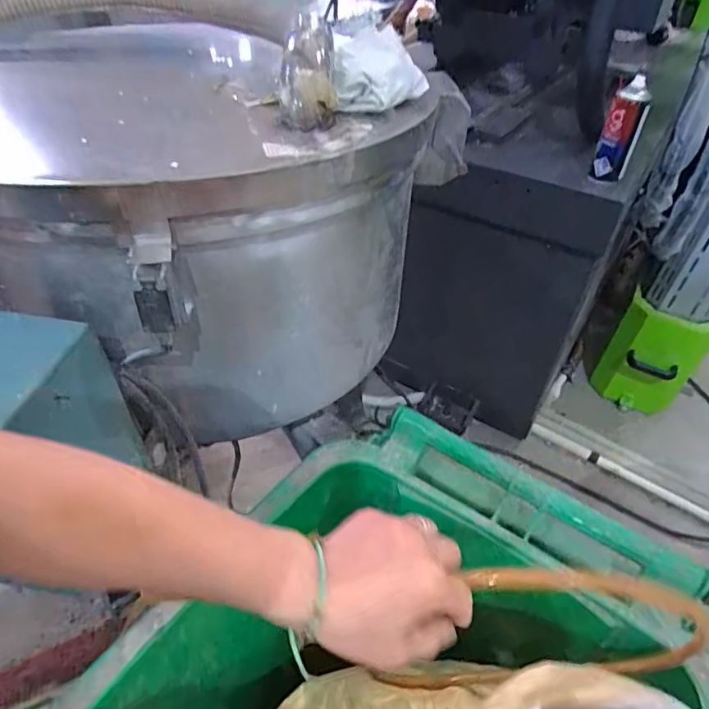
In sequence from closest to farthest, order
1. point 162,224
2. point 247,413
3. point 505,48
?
1. point 162,224
2. point 247,413
3. point 505,48

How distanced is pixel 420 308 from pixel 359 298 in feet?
2.375

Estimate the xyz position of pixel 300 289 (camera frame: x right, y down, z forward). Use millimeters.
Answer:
(-58, -71, 554)

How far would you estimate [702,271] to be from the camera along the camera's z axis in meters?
1.302

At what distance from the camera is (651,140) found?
120.4 cm

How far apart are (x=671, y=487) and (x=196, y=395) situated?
1.306 metres

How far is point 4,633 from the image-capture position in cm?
105.5

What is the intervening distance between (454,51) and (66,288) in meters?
1.314

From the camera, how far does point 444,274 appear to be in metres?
1.247

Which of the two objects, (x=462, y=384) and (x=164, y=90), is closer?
(x=164, y=90)

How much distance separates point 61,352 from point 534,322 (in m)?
1.092

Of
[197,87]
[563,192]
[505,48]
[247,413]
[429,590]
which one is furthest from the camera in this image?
[505,48]

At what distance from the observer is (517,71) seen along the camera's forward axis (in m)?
1.355

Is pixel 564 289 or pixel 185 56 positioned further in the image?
pixel 564 289

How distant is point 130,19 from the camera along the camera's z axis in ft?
2.305

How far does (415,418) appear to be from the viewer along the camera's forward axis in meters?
0.590

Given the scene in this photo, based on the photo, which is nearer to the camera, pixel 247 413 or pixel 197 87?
pixel 197 87

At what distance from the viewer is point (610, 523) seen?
49.5 cm

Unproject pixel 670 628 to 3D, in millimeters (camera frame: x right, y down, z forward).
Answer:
(275, 238, 444)

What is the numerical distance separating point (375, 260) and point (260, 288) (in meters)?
0.156

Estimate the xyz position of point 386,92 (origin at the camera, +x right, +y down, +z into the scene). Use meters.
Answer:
(0.033, -0.266, 0.518)

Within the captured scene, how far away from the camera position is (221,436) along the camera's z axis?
0.667 m

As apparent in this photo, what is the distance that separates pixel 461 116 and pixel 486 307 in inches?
27.81
